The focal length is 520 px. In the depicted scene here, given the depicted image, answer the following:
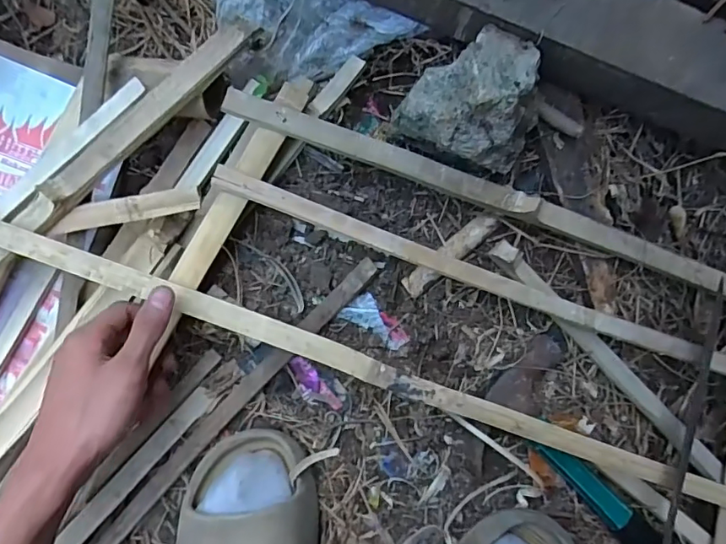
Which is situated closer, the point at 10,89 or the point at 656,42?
the point at 656,42

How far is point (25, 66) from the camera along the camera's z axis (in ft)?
1.483

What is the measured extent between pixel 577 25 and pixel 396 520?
0.420m

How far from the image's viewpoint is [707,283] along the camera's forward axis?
1.430 ft

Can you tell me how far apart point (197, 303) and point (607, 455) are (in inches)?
13.80

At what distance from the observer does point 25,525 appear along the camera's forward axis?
299mm

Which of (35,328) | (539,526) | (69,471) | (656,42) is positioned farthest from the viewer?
(35,328)

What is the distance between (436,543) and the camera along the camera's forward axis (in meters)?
0.446

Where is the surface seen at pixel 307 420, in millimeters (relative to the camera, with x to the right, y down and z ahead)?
(-49, 130, 454)

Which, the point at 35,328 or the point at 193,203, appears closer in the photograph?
the point at 193,203

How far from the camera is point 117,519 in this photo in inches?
17.98

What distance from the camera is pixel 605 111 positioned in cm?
44.8

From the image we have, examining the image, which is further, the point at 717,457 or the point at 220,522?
the point at 717,457

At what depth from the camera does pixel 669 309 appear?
0.472 metres

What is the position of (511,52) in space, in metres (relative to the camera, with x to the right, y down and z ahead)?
(0.109, -0.161, 0.379)

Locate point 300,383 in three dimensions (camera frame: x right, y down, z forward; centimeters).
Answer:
(-5.5, 9.9, 45.7)

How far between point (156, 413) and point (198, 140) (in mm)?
244

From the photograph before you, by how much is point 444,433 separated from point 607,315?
6.73 inches

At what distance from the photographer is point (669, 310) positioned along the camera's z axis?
47.2cm

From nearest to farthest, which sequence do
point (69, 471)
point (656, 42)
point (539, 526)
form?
point (69, 471), point (656, 42), point (539, 526)

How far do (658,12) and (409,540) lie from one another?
46.2cm

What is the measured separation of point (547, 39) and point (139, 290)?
356 mm

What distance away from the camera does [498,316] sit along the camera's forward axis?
0.460m
